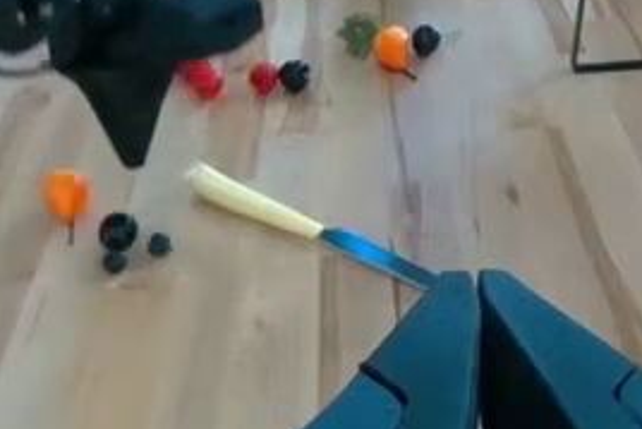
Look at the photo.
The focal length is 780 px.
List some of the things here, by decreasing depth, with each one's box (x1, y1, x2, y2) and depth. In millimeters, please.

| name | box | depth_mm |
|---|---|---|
| orange fruit | [374, 26, 410, 72] | 627 |
| knife with blue blade | [184, 163, 436, 290] | 518 |
| orange fruit | [43, 168, 91, 225] | 500 |
| black berry | [98, 213, 139, 252] | 478 |

